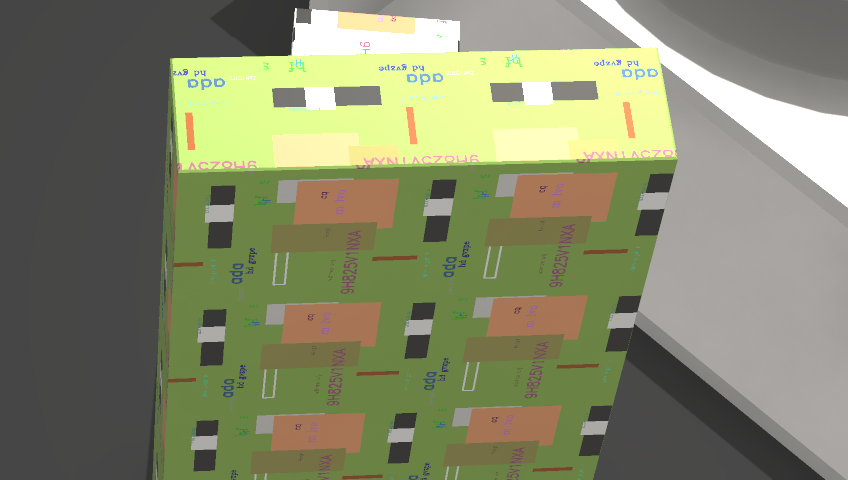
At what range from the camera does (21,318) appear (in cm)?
144.4

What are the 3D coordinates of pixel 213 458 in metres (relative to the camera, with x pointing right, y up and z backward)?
(-0.086, -0.089, -1.288)

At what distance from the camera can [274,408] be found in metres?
1.261

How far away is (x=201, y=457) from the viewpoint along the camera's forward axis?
1287 millimetres

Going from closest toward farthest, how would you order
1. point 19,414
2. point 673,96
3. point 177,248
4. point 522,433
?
point 177,248, point 522,433, point 19,414, point 673,96

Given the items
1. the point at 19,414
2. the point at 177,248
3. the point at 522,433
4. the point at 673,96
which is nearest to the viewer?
the point at 177,248

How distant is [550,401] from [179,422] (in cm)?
15.0

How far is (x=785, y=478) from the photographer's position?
4.699 feet

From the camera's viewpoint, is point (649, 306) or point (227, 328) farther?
point (649, 306)

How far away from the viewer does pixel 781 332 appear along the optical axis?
4.804 ft

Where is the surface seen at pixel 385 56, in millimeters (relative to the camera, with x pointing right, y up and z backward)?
(-14, 68, -1161)

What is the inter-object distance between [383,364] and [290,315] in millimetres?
54

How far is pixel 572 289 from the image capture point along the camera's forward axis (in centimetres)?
121.2

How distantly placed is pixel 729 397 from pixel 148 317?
0.885ft

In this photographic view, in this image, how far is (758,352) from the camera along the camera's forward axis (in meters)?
1.457

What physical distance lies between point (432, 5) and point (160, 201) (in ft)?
0.576

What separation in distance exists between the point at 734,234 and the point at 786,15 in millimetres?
178

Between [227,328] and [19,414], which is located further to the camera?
[19,414]

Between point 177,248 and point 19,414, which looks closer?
point 177,248

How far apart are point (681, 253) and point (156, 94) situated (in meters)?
0.265

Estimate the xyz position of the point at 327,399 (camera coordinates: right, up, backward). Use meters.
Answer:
(-0.039, -0.064, -1.260)

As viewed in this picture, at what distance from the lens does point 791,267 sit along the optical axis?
1.486 m

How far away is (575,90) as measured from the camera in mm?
1161
